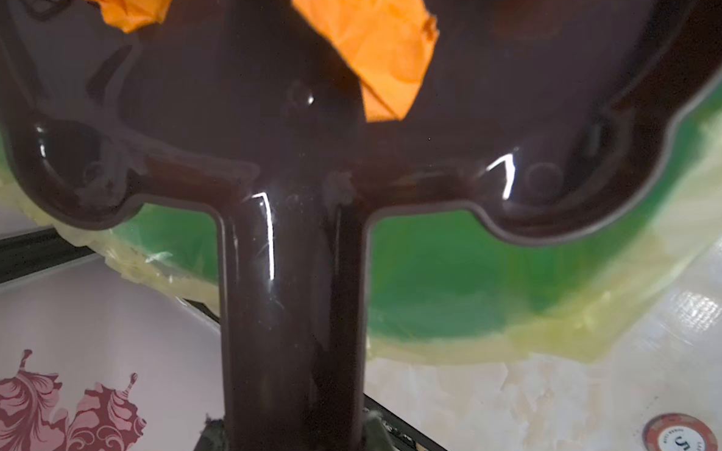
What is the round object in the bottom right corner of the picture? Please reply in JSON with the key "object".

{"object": "poker chip"}

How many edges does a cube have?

A cube has twelve edges.

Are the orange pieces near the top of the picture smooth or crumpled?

The orange pieces look crumpled and creased.

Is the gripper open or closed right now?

Closed around the brown handle

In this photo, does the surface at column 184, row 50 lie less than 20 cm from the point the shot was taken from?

Yep.

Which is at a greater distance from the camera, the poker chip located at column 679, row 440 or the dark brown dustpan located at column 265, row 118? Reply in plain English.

That's the poker chip.

